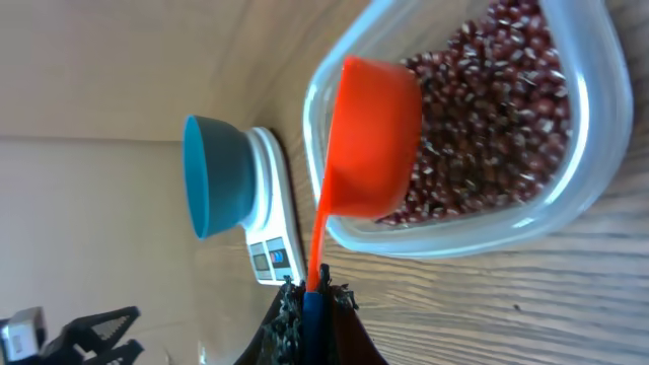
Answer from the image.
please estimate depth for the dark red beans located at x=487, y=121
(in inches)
roughly 5.9 in
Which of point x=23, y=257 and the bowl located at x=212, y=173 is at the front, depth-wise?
the bowl located at x=212, y=173
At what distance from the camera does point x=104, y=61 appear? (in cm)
roughly 63.3 cm
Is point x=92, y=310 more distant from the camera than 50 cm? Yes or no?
yes
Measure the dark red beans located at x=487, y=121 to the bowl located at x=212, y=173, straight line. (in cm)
roughly 29.9 cm
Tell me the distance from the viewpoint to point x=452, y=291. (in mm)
roughly 217 mm
